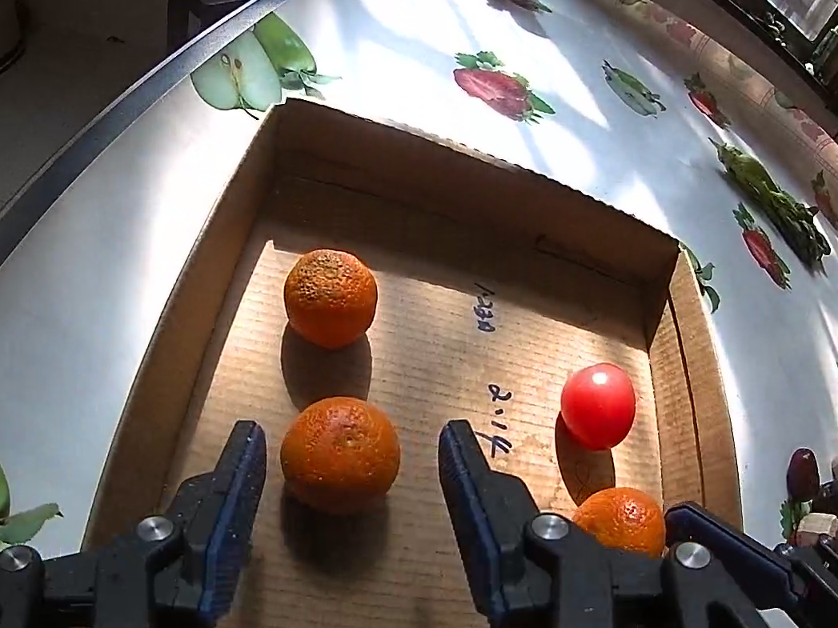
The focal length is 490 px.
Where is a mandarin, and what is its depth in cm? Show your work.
Position in the image: (339, 452)
Opposite edges: (288, 429), (393, 482)
Size in the image = √((393 − 288)² + (482 − 429)²) = 118 px
Physical size ≈ 3.2 cm
Distance from the camera = focal length × physical size / size in the image = 490 × 3.2 / 118 = 13.3 cm
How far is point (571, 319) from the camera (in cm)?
20.4
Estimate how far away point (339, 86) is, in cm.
25.9
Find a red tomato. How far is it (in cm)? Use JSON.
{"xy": [597, 398], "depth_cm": 15.6}
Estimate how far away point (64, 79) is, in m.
1.278
